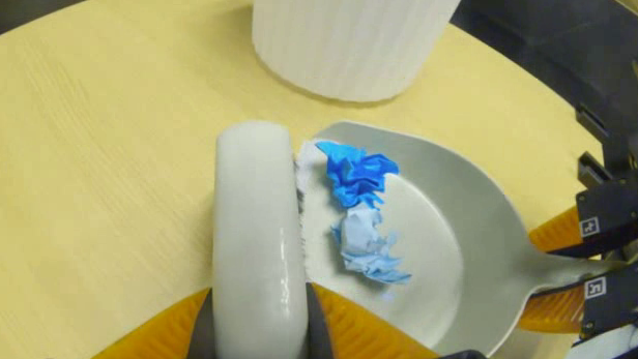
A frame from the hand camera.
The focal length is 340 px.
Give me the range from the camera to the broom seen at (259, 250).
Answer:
12.1 centimeters
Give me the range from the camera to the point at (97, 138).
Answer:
21.9 centimeters
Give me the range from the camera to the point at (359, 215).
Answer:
20.8 centimeters
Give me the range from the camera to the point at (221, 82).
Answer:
28.3 centimeters
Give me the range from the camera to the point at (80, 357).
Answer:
13.8 centimeters
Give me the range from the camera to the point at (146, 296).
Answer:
17.2 centimeters
